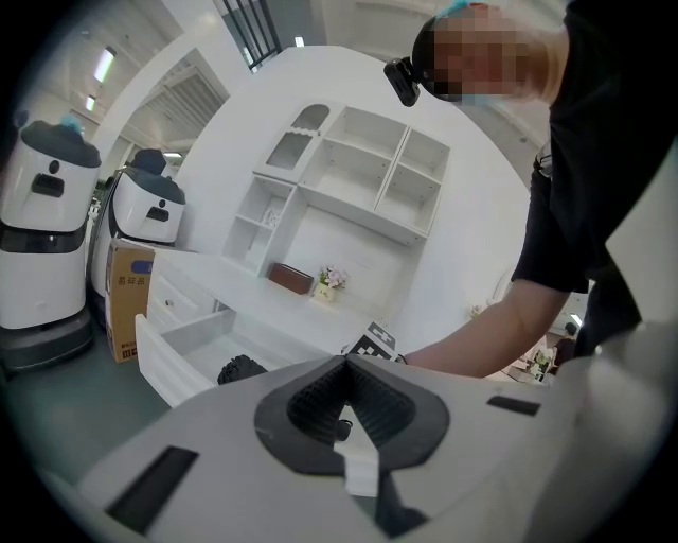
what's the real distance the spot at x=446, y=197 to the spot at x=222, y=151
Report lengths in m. 1.899
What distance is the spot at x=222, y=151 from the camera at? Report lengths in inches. 40.7
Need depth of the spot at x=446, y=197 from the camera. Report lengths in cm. 96.4
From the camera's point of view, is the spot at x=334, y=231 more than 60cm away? Yep.
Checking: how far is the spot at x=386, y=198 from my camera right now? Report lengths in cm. 94.9
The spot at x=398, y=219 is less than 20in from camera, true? Nope.
